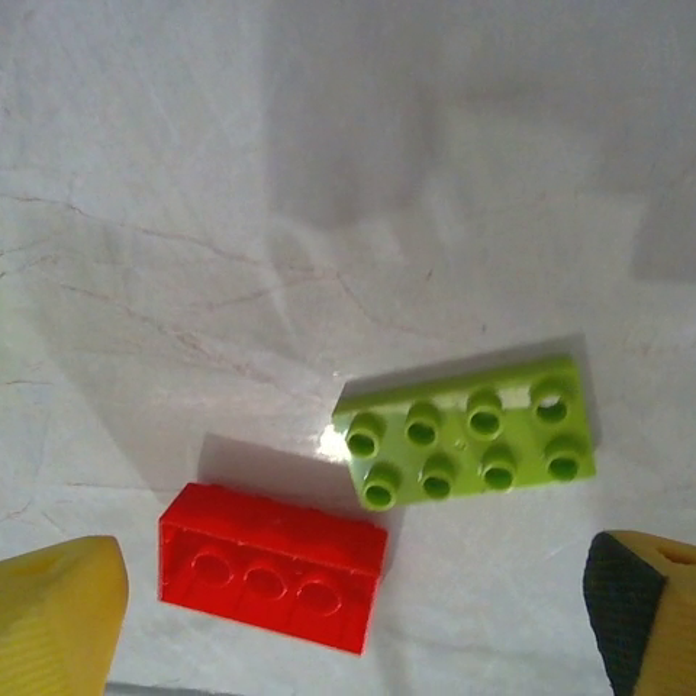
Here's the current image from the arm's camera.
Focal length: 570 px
Suppose the right side of the image were blacked out. Would the part of the lime-green plate at (470, 432) be hidden? Answer: yes
With sorted(objs, key=lambda o: o.x), would the lime-green plate at (470, 432) appear after or before a detection at the image's centre column? Answer: after
